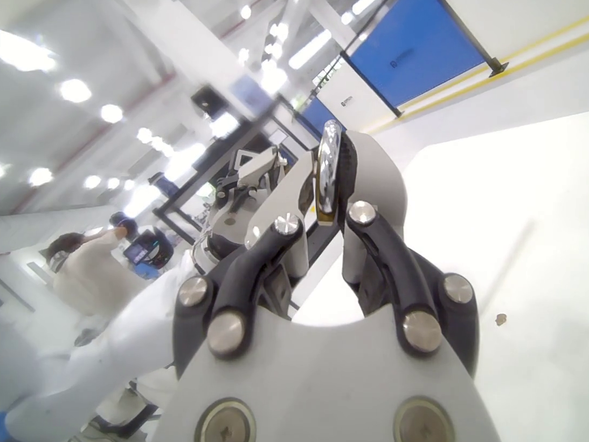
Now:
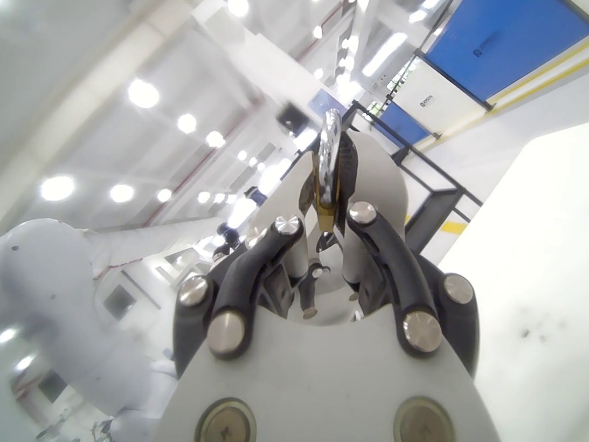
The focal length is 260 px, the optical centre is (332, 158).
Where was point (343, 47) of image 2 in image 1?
[271, 34]
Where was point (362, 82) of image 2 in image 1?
[289, 73]
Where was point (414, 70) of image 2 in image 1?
[339, 69]
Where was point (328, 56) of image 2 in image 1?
[255, 40]
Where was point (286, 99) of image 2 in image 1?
[204, 79]
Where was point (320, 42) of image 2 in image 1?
[248, 24]
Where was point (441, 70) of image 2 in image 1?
[362, 74]
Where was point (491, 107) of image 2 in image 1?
[400, 114]
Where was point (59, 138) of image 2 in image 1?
out of view
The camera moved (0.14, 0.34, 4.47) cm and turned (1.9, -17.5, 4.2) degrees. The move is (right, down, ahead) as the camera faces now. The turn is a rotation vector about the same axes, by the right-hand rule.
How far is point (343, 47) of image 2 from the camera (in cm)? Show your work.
In image 1: (271, 34)
Lens distortion: small
Corrected for the turn = (271, 34) rotated by (-1.9, 17.5, -4.2) degrees = (344, 49)
Shift in y = 49 - 47 = 2 px, too small to triangulate
Depth ≈ 589.3 cm
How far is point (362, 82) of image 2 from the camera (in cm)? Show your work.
In image 1: (289, 73)
Lens distortion: small
Corrected for the turn = (289, 73) rotated by (-1.9, 17.5, -4.2) degrees = (363, 83)
Shift in x = 363 - 362 = 1 px, too small to triangulate
Depth ≈ 626.9 cm
